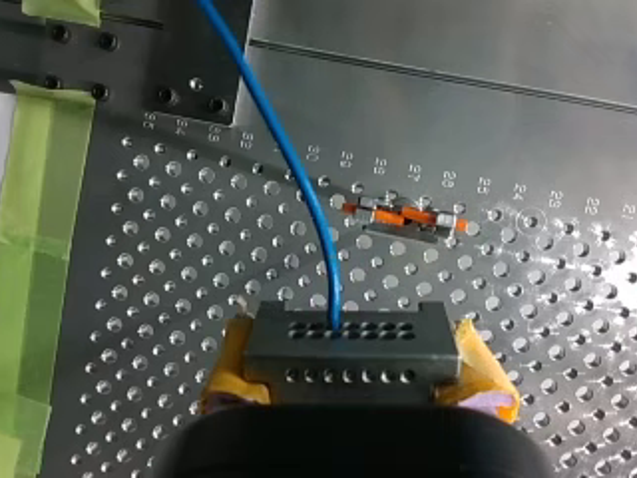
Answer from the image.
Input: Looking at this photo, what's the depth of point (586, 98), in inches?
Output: 12.9
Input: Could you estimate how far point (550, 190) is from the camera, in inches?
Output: 13.1
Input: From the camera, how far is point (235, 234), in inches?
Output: 14.1
